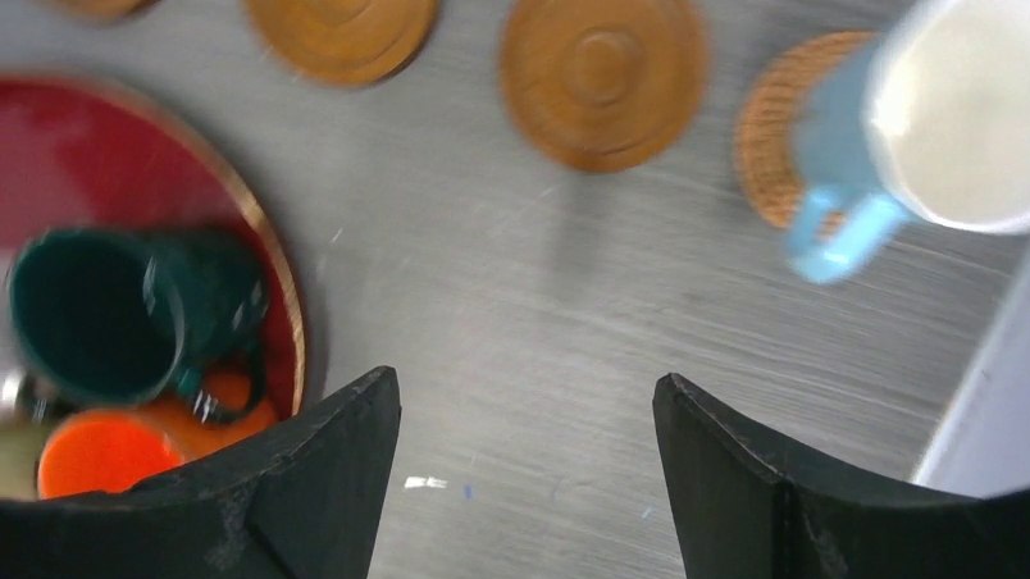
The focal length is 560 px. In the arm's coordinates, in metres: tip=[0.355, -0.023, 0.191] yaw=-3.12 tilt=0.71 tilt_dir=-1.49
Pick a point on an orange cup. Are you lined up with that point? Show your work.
Orange cup: at (114, 445)
Spot straight below the gripper: (547, 294)
Gap right in the image: about -0.210 m
Gap up in the image: about -0.064 m
Image right, in the arm's axes = (cos(yaw), sin(yaw)) = (cos(-3.12), sin(-3.12)) = (-1.000, -0.022)
Image up, in the arm's axes = (-sin(yaw), cos(yaw)) = (0.022, -1.000)
Move = gap right * image right + gap up * image up = -0.210 * (-1.000, -0.022) + (-0.064) * (0.022, -1.000) = (0.209, 0.069) m
Goal = tip + move = (0.355, -0.023) + (0.209, 0.069) = (0.564, 0.046) m
Distance to move = sqrt(0.209^2 + 0.069^2) = 0.220 m
Lined up (within 0.02 m)? 0.220 >= 0.02, so no
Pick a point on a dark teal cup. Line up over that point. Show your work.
Dark teal cup: at (137, 304)
Spot straight below the gripper: (547, 294)
Gap right in the image: about -0.240 m
Gap up in the image: about -0.004 m
Image right, in the arm's axes = (cos(yaw), sin(yaw)) = (cos(-3.12), sin(-3.12)) = (-1.000, -0.022)
Image up, in the arm's axes = (-sin(yaw), cos(yaw)) = (0.022, -1.000)
Move = gap right * image right + gap up * image up = -0.240 * (-1.000, -0.022) + (-0.004) * (0.022, -1.000) = (0.240, 0.009) m
Goal = tip + move = (0.355, -0.023) + (0.240, 0.009) = (0.595, -0.014) m
Distance to move = sqrt(0.240^2 + 0.009^2) = 0.240 m
Already lined up (within 0.02 m)? 0.240 >= 0.02, so no
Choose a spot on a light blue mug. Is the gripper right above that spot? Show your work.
Light blue mug: at (940, 127)
Spot straight below the gripper: (547, 294)
Gap right in the image: about 0.138 m
Gap up in the image: about 0.074 m
Image right, in the arm's axes = (cos(yaw), sin(yaw)) = (cos(-3.12), sin(-3.12)) = (-1.000, -0.022)
Image up, in the arm's axes = (-sin(yaw), cos(yaw)) = (0.022, -1.000)
Move = gap right * image right + gap up * image up = 0.138 * (-1.000, -0.022) + 0.074 * (0.022, -1.000) = (-0.136, -0.077) m
Goal = tip + move = (0.355, -0.023) + (-0.136, -0.077) = (0.219, -0.100) m
Distance to move = sqrt((-0.136)^2 + (-0.077)^2) = 0.156 m
Lined up (within 0.02 m)? 0.156 >= 0.02, so no
